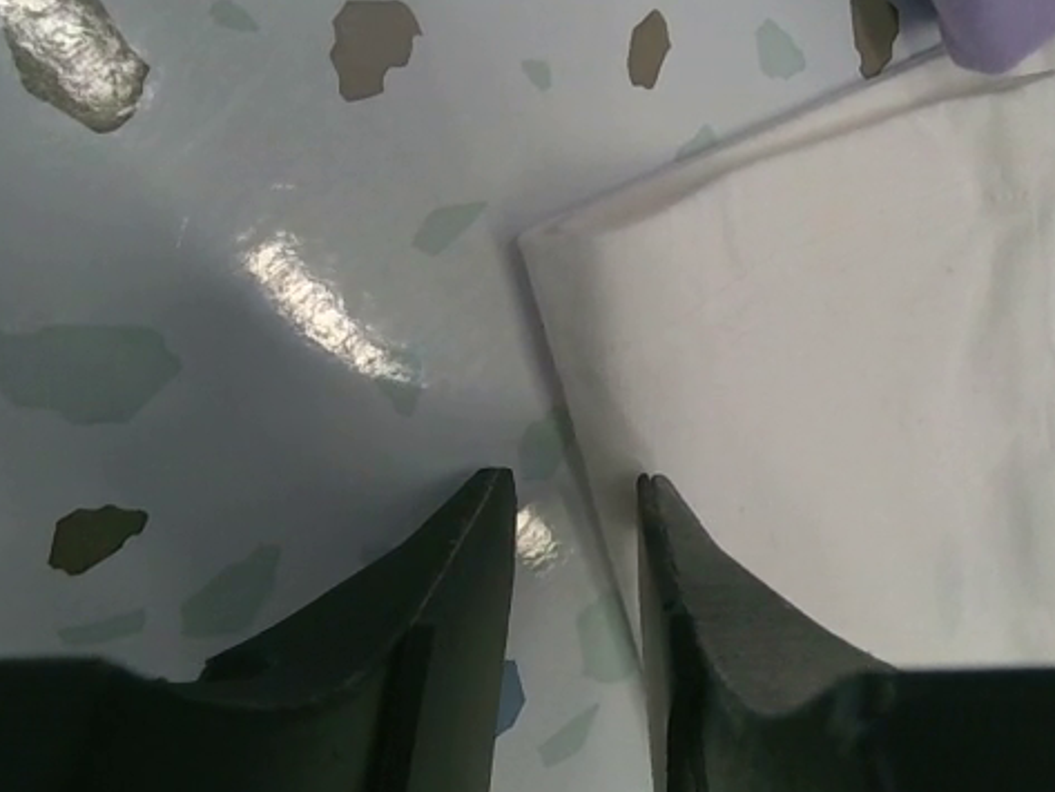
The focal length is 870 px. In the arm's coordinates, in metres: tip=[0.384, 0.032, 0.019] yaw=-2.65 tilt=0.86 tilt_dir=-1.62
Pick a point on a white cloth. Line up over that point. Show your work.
White cloth: at (801, 333)
Where the gripper would land: (545, 479)
Gap right in the picture ≈ 0.060 m
Gap up in the picture ≈ 0.023 m
Picture right, in the arm's axes = (cos(yaw), sin(yaw)) = (cos(-2.65), sin(-2.65)) = (-0.882, -0.472)
Picture up, in the arm's axes = (-sin(yaw), cos(yaw)) = (0.472, -0.882)
Move = gap right × picture right + gap up × picture up = 0.060 × (-0.882, -0.472) + 0.023 × (0.472, -0.882) = (-0.042, -0.049) m
Target = tip + move = (0.384, 0.032) + (-0.042, -0.049) = (0.342, -0.017) m
Distance to move = √((-0.042)² + (-0.049)²) = 0.065 m
Already lined up (within 0.02 m)? 0.065 ≥ 0.02, so no
